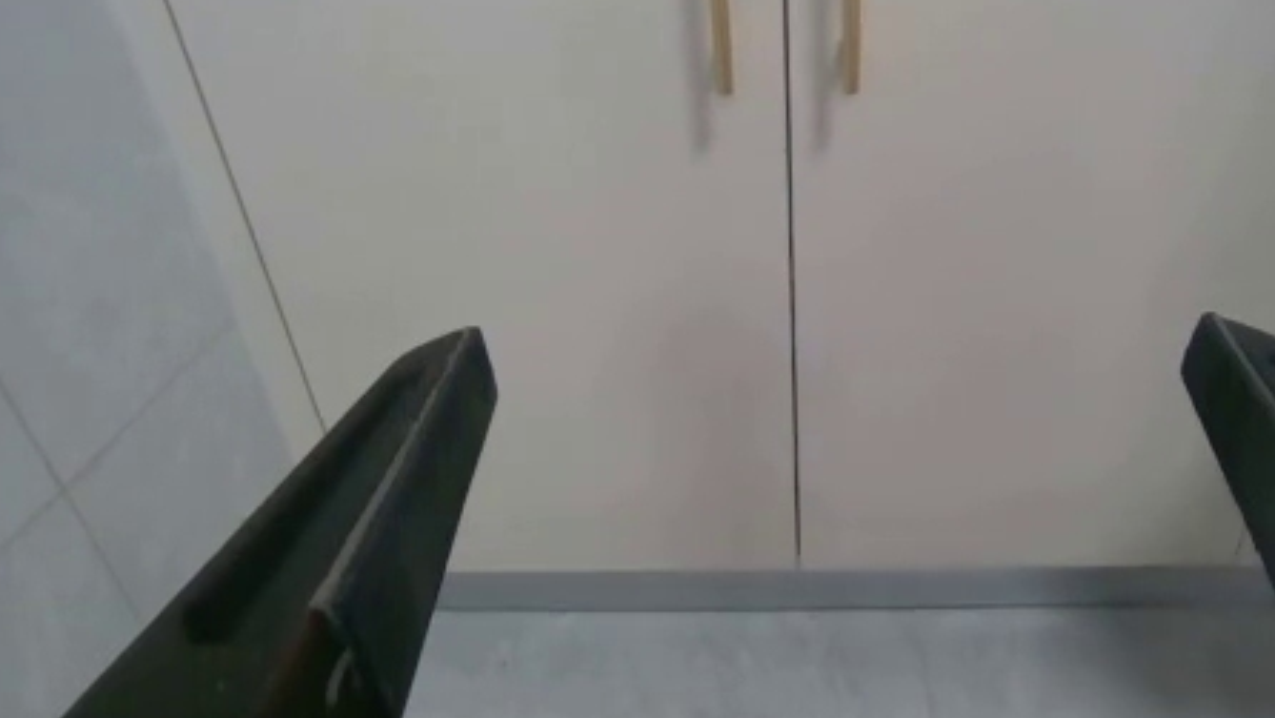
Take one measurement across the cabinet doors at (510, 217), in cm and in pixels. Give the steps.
Actual size ≈ 39.3 cm
Opposite edges: (249, 223), (786, 211)
Apparent size = √((786 - 249)² + (223 - 211)²) = 537 px
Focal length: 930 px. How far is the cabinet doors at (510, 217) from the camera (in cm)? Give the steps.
Distance = focal length × actual size / apparent size = 930 × 39.3 / 537 = 68.1 cm
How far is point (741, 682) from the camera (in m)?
0.931
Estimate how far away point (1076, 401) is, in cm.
78.4
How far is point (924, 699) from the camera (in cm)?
91.4
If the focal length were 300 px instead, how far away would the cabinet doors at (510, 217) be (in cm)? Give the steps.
Distance = focal length × actual size / apparent size = 300 × 39.3 / 537 = 22.0 cm
